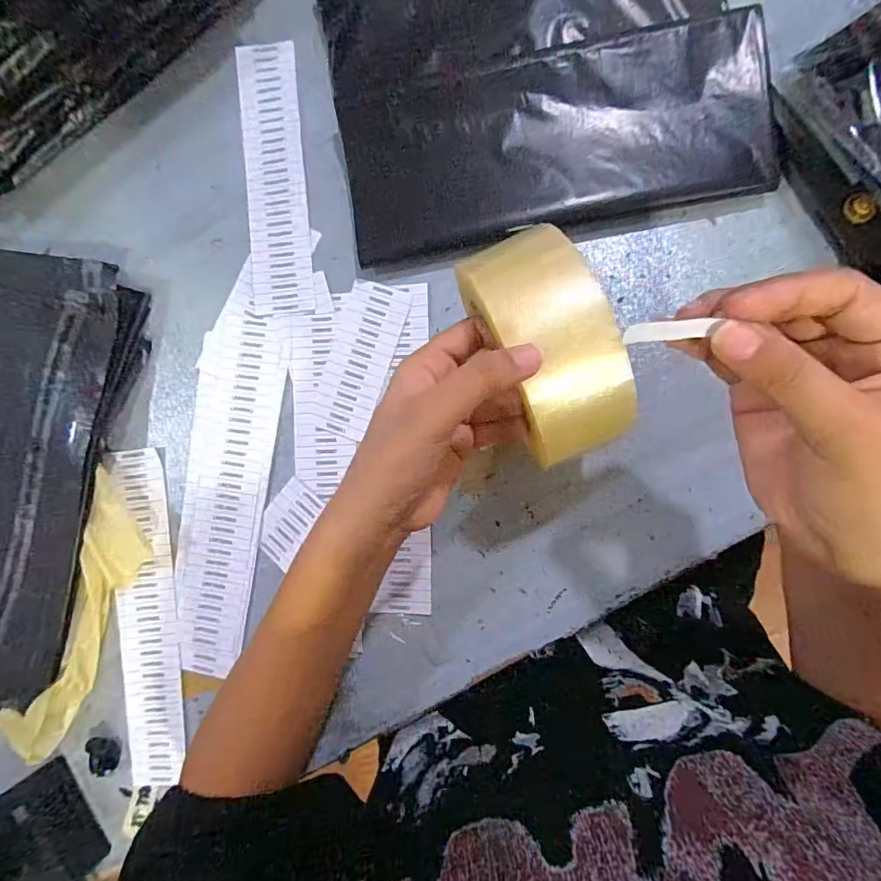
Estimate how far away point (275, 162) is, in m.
0.342
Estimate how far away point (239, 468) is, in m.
0.335
